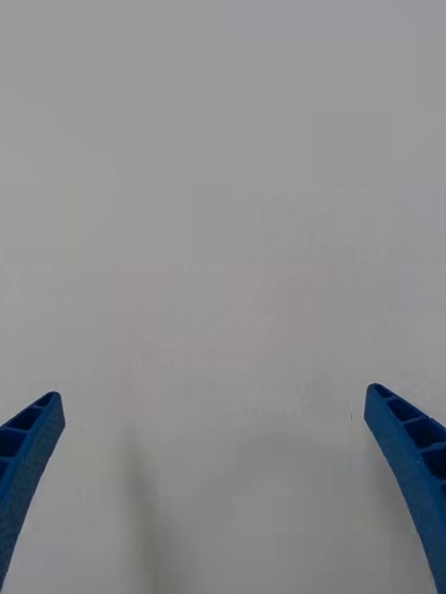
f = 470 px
is the spot at pixel [257, 557] further away than 40 centimeters from cam
Yes or no? No.
Please report the distance between the lens and the spot at pixel [68, 592]. Tell me briefly. Roughly 20.0 centimeters from the viewpoint.
what is distance of the spot at pixel [356, 587] to the camera
Tell me briefly. Close to 19.0 centimeters.
From the spot at pixel [64, 474], how far is the spot at pixel [356, 587]? Tell me briefly. roughly 12.5 centimeters
What's the z-distance of the spot at pixel [139, 563] from the camera? Tell me briefly. 19.9 centimeters.
For this image, determine the depth of the spot at pixel [64, 474]. Tell me briefly. Somewhere near 20.2 centimeters.
what is distance between the spot at pixel [152, 542] and the spot at pixel [68, 592]
Tell me briefly. Close to 4.1 centimeters.
